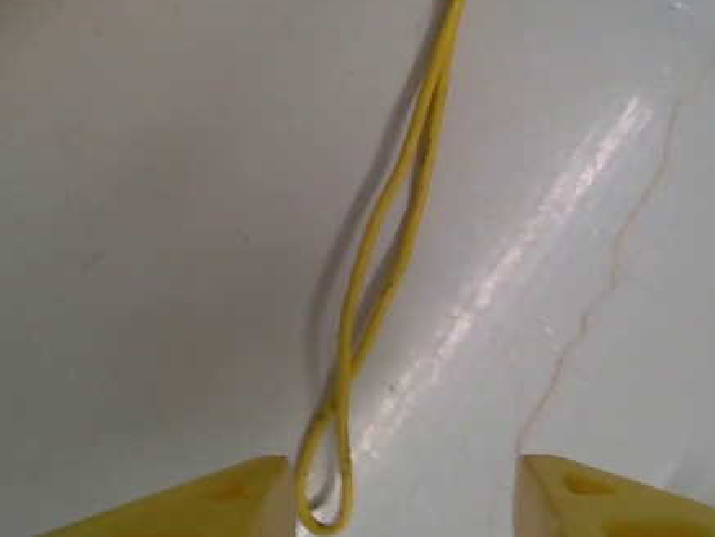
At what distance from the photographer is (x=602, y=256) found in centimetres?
14.9

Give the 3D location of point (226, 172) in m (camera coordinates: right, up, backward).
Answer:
(-0.026, 0.019, -0.131)

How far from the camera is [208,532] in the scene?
2.81 inches

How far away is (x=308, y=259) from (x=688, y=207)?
93mm

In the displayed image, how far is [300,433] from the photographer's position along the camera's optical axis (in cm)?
14.1

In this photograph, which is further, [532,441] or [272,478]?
[532,441]

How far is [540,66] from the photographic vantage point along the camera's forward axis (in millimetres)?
140

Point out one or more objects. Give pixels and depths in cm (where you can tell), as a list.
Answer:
- yellow cable (418, 171)
- white table (116, 185): 12.7 cm

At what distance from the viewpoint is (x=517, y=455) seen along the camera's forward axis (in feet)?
0.500

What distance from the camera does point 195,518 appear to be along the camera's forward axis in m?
0.074

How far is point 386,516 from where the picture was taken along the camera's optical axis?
148mm

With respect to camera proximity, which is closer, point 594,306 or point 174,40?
point 174,40

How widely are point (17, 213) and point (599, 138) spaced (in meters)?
0.124

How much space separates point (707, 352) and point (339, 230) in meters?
0.100

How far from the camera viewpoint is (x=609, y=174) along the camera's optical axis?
146mm

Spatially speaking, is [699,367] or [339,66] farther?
[699,367]

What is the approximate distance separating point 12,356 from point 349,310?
66 mm

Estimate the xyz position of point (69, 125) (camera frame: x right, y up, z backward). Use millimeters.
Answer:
(-55, 27, -124)
